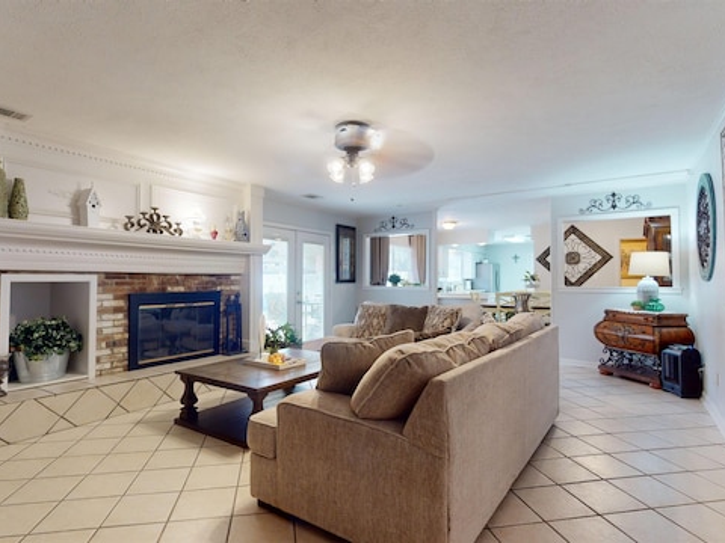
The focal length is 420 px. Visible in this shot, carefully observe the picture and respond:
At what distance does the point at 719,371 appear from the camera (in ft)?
11.2

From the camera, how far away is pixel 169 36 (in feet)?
6.54

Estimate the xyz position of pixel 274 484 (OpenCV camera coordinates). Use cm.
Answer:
(-43, 103, 202)

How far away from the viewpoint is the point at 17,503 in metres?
2.13

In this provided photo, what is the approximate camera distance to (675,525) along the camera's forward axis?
203 centimetres

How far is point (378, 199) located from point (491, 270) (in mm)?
7558

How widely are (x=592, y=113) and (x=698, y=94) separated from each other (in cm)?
57

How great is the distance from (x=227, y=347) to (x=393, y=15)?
401 cm

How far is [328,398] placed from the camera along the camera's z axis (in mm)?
2011

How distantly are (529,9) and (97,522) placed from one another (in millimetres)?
3027

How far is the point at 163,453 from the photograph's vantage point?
2.76 metres

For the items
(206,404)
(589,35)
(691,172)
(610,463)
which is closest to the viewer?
(589,35)

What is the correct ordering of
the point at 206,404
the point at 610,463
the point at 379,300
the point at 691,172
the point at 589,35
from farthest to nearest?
the point at 379,300, the point at 691,172, the point at 206,404, the point at 610,463, the point at 589,35

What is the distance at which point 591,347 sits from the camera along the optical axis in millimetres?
5435

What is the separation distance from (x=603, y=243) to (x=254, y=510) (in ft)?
20.6

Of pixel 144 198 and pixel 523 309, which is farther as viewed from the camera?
pixel 523 309

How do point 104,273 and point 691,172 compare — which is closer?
point 104,273

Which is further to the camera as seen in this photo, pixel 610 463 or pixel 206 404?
pixel 206 404

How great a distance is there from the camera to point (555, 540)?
189 cm

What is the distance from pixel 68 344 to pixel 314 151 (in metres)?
2.68

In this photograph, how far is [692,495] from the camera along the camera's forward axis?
2.32 meters

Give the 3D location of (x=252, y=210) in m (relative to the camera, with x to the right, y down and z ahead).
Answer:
(-1.31, -0.73, 5.01)

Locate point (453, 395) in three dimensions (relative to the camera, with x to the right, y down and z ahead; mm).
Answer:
(341, 470, 1614)
